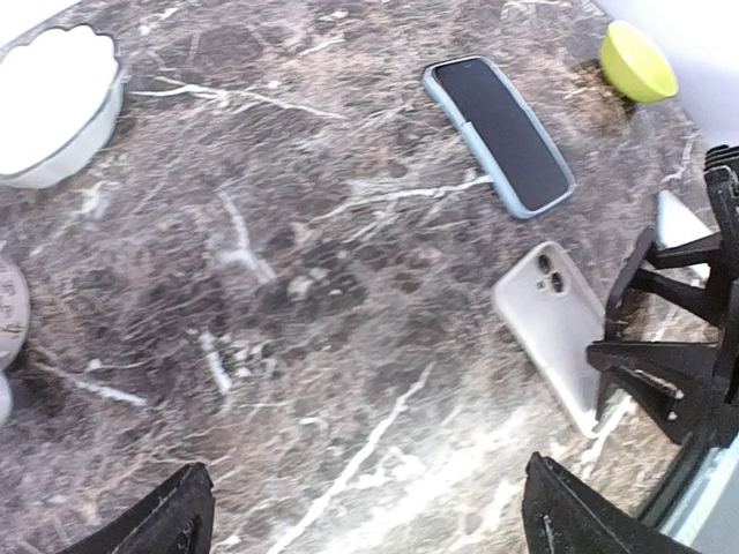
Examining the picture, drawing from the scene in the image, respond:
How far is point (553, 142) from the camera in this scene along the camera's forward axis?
0.323m

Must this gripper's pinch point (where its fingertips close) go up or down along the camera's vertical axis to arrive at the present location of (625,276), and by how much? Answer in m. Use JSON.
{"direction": "up", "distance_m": 0.055}

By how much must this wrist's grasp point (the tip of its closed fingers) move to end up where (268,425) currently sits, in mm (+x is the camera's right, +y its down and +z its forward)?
(-57, 34, 130)

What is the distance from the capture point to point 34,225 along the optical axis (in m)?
0.215

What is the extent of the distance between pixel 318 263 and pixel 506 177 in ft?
0.521

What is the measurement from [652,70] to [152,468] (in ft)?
2.131

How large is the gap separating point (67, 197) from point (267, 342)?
0.180 meters

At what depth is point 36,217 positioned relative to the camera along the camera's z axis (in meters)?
0.217

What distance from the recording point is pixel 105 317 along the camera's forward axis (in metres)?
0.215

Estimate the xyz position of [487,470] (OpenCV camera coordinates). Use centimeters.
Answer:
(8.8, 13.2, 24.2)

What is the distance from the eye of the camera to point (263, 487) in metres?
0.213

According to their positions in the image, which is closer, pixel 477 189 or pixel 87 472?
pixel 87 472

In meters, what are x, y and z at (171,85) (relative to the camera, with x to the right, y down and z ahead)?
(-0.147, -0.150, 0.260)

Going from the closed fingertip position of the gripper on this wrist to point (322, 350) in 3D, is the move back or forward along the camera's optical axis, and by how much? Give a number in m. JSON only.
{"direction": "forward", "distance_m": 0.147}

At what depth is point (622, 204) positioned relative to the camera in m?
0.326

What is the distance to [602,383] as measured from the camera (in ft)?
0.743

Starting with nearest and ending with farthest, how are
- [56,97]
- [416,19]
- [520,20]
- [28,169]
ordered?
[28,169] < [56,97] < [416,19] < [520,20]

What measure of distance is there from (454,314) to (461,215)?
0.074 m

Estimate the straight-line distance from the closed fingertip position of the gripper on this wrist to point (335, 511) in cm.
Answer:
15.6

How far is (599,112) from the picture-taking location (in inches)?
13.90

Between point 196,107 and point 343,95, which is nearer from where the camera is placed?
point 196,107

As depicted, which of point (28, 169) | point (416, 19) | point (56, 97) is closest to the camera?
point (28, 169)

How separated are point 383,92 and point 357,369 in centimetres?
21.3

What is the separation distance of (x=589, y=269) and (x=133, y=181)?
36.1 centimetres

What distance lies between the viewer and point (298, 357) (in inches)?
9.29

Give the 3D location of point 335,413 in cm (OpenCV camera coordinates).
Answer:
(-1.5, 8.2, 23.2)

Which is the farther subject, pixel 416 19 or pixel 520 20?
pixel 520 20
